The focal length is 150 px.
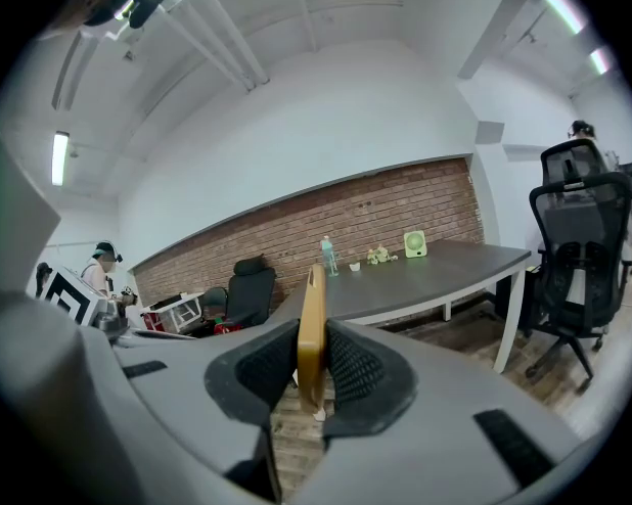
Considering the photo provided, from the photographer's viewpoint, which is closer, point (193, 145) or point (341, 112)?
point (341, 112)

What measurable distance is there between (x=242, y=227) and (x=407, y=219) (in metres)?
1.524

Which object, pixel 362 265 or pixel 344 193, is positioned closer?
pixel 362 265

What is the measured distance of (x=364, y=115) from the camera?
0.984 metres

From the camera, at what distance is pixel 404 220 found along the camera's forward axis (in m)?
1.175

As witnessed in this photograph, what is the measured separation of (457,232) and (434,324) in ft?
2.895

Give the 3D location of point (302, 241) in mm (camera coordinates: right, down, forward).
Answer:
(-122, -95, 1351)

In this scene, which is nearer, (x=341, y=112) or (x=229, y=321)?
(x=229, y=321)

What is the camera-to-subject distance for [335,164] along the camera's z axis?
1085 millimetres

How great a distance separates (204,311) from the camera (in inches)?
66.44

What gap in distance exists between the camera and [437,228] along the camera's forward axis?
112.8cm

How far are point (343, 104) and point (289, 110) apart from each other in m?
0.475

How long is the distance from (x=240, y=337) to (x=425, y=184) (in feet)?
5.115

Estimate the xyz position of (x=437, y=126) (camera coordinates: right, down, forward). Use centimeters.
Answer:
(104.5, -107.5, 87.8)

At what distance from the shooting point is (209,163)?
126.6cm

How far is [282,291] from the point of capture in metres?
1.443

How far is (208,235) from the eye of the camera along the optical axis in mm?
1538

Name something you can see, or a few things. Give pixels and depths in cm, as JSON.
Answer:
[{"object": "calculator", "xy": [312, 325], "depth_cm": 10.3}]
